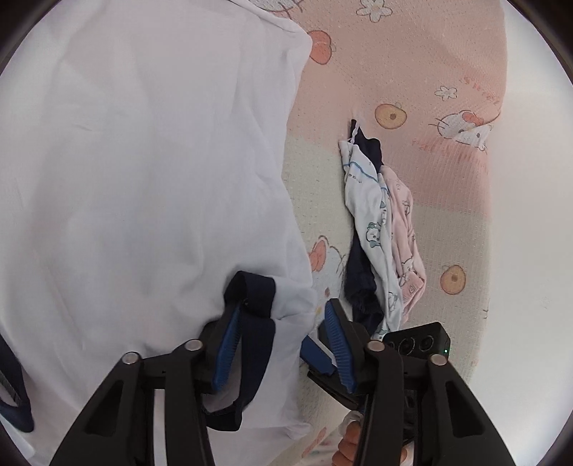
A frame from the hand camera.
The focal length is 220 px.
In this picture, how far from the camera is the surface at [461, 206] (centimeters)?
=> Maybe 36 cm.
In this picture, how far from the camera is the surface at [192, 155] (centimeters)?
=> Maybe 11 cm.
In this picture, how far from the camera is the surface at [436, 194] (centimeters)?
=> Maybe 40 cm.
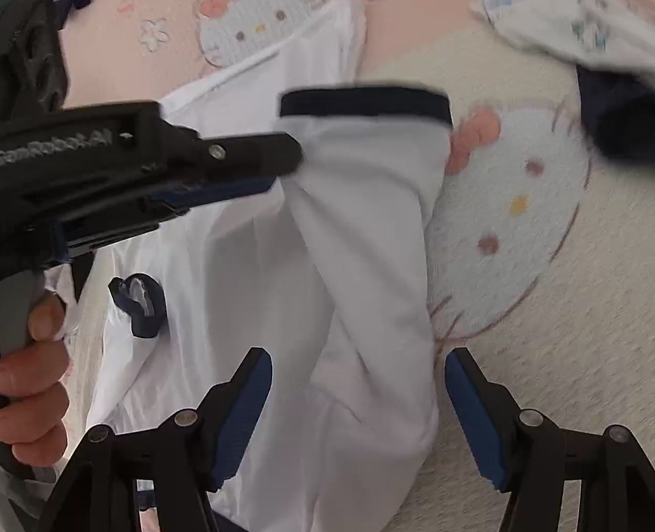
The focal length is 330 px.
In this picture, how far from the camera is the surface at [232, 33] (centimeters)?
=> Maybe 35 cm.
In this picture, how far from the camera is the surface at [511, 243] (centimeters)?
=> Maybe 14 cm.
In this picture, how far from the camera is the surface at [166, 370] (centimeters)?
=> Maybe 22 cm.
